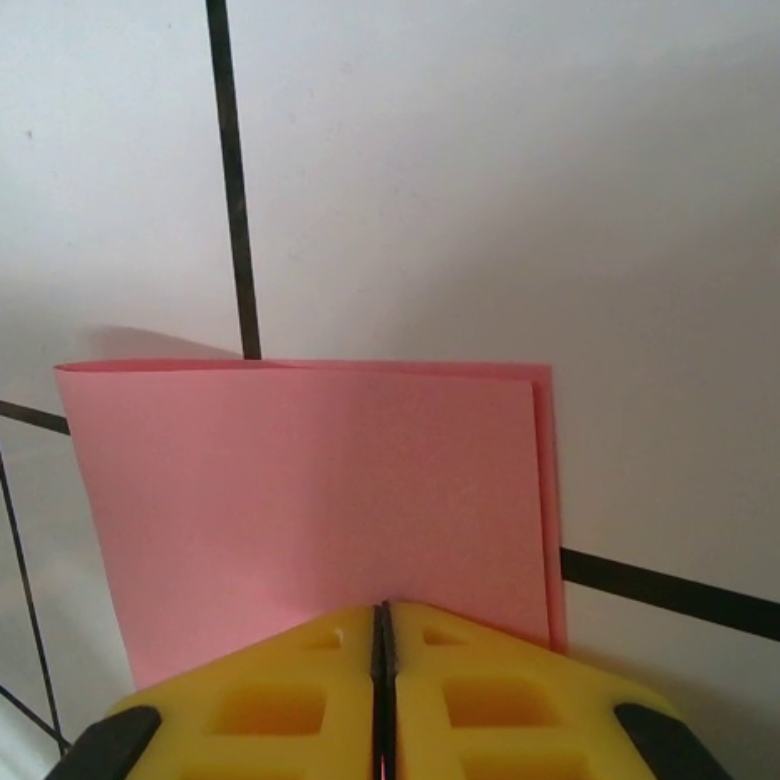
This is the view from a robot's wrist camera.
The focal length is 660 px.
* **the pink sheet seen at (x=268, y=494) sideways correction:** 1.8 centimetres left
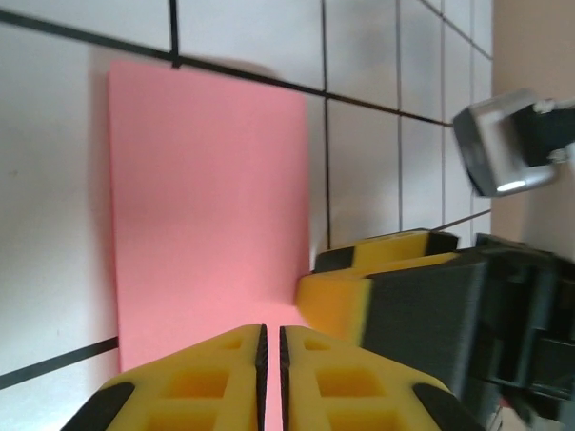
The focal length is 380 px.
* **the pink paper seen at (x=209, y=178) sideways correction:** 2.5 centimetres left
